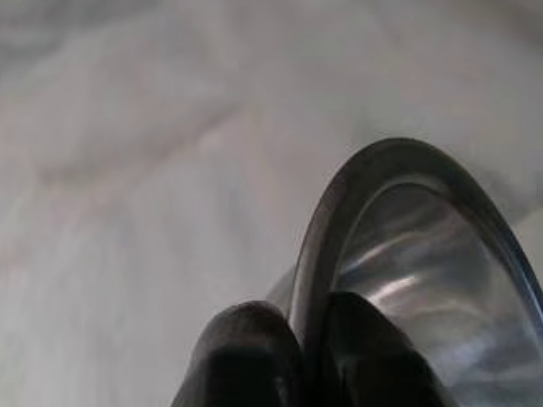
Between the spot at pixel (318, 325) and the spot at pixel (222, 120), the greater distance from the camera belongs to the spot at pixel (222, 120).
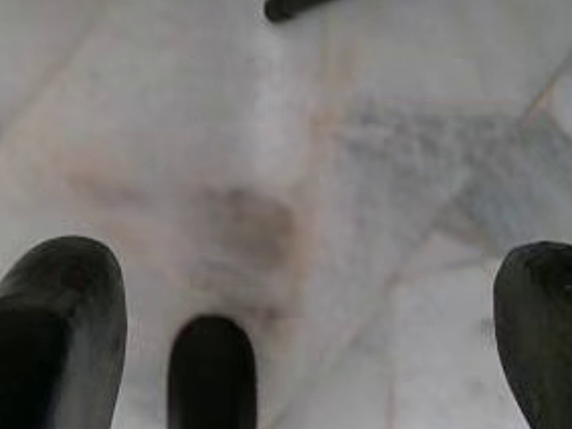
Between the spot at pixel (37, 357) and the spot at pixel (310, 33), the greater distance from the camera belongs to the spot at pixel (310, 33).
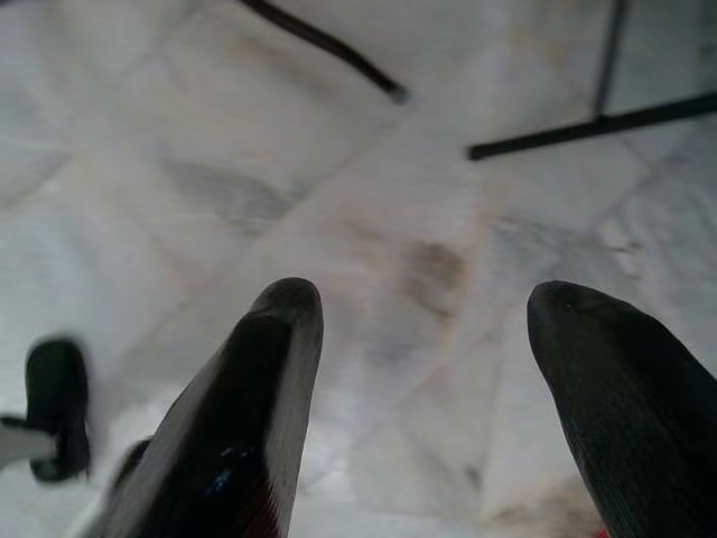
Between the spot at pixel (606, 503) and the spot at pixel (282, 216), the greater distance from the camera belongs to the spot at pixel (282, 216).
